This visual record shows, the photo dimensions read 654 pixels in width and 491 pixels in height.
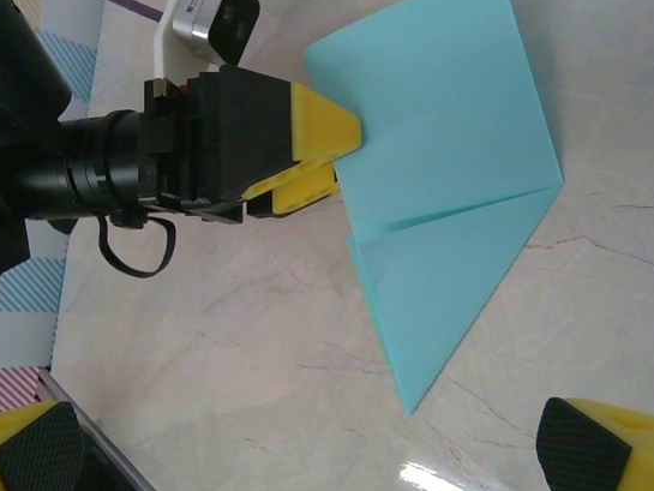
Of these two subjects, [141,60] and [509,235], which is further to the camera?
[141,60]

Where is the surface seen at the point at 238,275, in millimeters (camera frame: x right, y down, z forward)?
(-68, 23, 360)

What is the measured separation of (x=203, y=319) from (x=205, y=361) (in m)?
0.034

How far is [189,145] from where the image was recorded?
21.1 cm

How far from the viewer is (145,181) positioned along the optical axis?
203mm

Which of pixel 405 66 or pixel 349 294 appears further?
pixel 349 294

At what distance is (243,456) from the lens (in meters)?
0.328

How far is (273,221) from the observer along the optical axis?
336 mm

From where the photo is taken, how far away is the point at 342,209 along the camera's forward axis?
11.34 inches

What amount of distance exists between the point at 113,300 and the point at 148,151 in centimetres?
38.8

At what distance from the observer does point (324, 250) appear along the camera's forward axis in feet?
0.969

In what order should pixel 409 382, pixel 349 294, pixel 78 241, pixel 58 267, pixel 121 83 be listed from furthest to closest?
1. pixel 58 267
2. pixel 78 241
3. pixel 121 83
4. pixel 349 294
5. pixel 409 382

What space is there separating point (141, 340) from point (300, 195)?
0.971 feet

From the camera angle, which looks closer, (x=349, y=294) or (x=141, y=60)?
(x=349, y=294)

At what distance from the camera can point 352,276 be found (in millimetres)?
276

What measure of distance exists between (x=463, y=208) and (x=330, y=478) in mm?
171

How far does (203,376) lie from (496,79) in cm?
30.3

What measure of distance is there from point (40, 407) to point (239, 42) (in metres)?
0.221

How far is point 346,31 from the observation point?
228 millimetres

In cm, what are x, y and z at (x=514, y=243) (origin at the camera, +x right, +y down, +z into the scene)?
(8.0, -0.1, 20.5)

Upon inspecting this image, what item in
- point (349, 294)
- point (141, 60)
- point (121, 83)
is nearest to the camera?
point (349, 294)

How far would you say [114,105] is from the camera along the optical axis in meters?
0.614

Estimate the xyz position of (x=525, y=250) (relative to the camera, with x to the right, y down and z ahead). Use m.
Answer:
(0.085, 0.002, 0.207)
